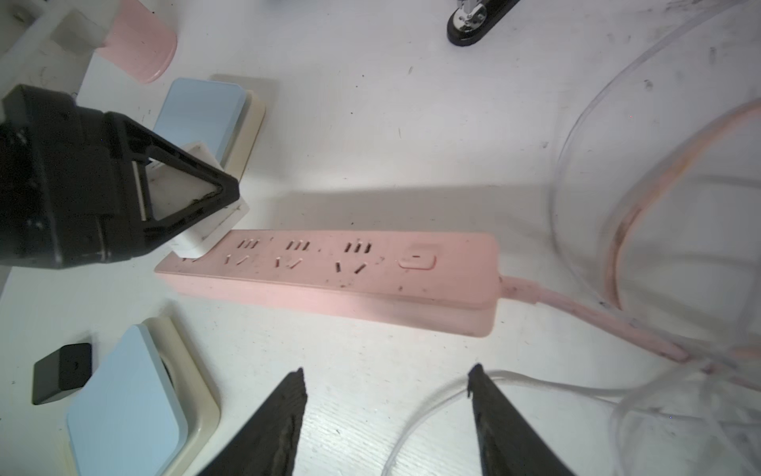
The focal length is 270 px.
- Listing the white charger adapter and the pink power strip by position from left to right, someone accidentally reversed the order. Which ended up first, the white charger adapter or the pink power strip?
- The pink power strip
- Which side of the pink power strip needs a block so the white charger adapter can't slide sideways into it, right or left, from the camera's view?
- Left
